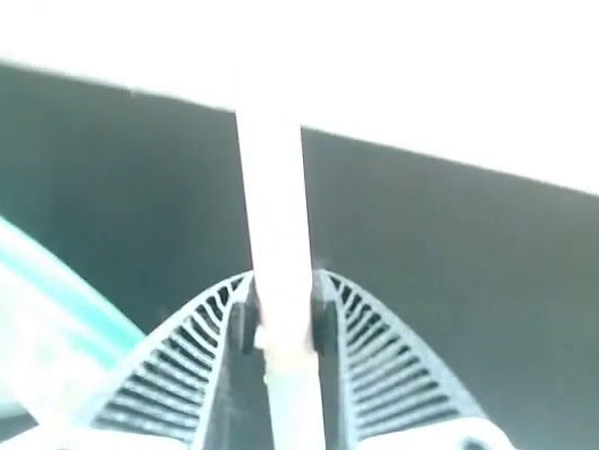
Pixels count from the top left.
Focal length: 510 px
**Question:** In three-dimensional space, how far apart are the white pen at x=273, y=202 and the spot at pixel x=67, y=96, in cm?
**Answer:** 43.2 cm

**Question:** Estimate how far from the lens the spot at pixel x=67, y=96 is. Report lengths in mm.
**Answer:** 485 mm, roughly.

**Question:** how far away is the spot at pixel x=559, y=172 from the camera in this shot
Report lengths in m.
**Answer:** That's 0.400 m.

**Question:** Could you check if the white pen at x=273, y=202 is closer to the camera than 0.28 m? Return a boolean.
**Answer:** True

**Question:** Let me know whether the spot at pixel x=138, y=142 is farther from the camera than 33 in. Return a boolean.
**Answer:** False

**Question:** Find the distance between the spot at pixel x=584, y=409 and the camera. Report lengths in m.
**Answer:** Its depth is about 0.302 m.

